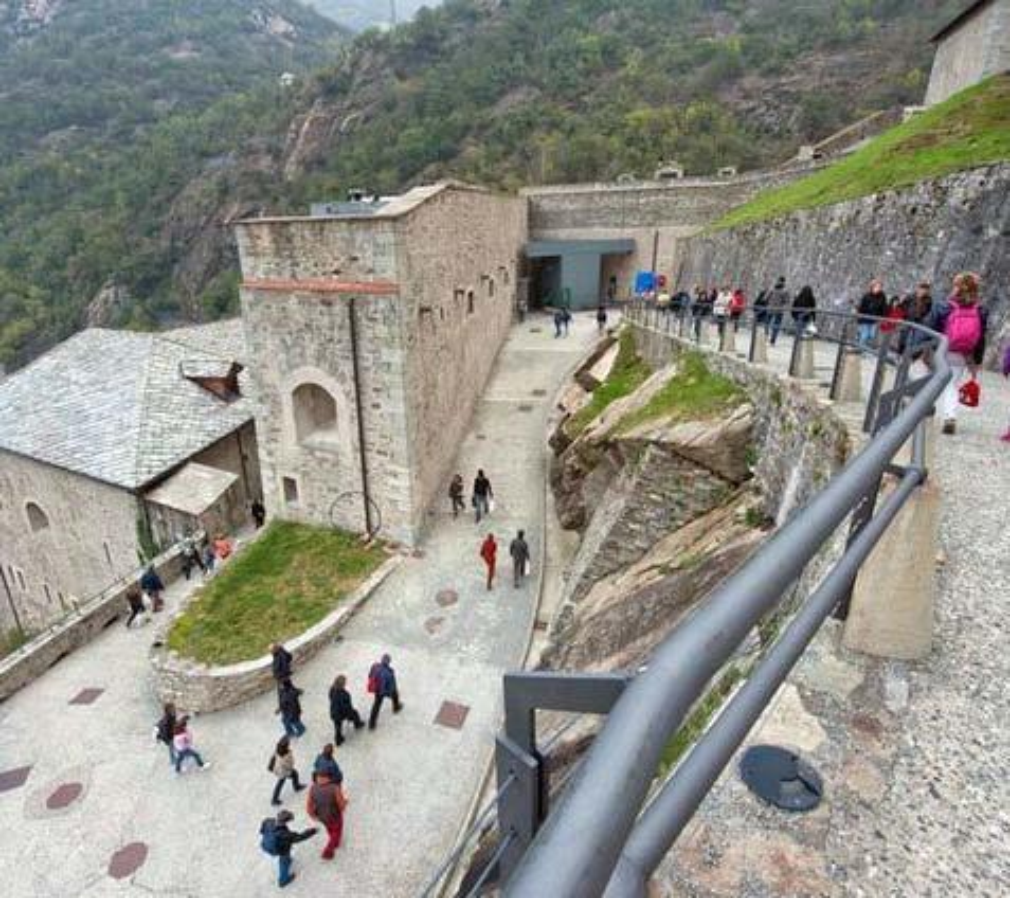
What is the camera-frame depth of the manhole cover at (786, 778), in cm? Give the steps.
Opposite edges: (744, 751), (818, 805)
Real size across the view ≈ 32.4 cm
Size in pixels = √((818 − 744)² + (805 − 751)²) = 92 px
Focal length ≈ 610 px
Depth = focal length × real size ÷ size in pixels = 610 × 32.4 ÷ 92 = 214.8 cm
